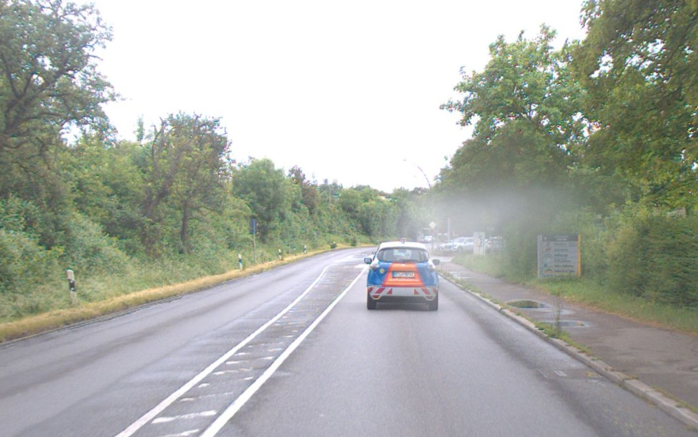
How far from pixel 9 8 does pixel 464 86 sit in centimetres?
2001

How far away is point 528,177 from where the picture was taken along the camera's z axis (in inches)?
1584

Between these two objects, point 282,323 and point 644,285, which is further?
point 644,285

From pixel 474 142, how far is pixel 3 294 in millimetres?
21943

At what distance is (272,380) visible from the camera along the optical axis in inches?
471

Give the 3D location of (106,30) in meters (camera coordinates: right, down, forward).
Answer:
(-5.74, -4.24, 26.14)

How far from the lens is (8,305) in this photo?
24.7m

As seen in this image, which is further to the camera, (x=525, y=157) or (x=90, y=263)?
(x=525, y=157)

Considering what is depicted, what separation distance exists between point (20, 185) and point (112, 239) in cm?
1279

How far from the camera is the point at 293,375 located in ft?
40.5

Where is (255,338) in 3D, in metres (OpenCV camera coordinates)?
(-1.48, 1.82, 17.25)

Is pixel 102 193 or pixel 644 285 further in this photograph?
pixel 102 193

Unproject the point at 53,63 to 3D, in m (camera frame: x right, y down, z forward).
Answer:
(-7.08, -3.54, 26.48)

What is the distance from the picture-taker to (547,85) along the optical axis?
139ft

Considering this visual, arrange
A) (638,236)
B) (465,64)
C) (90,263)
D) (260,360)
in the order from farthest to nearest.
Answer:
1. (465,64)
2. (90,263)
3. (638,236)
4. (260,360)

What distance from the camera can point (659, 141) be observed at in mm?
22513

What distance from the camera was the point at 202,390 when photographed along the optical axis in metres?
11.2

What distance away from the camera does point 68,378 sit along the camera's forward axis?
42.3 ft

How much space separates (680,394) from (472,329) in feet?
28.8

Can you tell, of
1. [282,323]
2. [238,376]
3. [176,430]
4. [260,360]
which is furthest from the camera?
[282,323]

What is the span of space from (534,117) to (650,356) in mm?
28648

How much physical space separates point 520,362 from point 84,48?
15.8 m

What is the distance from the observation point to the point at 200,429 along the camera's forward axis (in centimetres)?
883
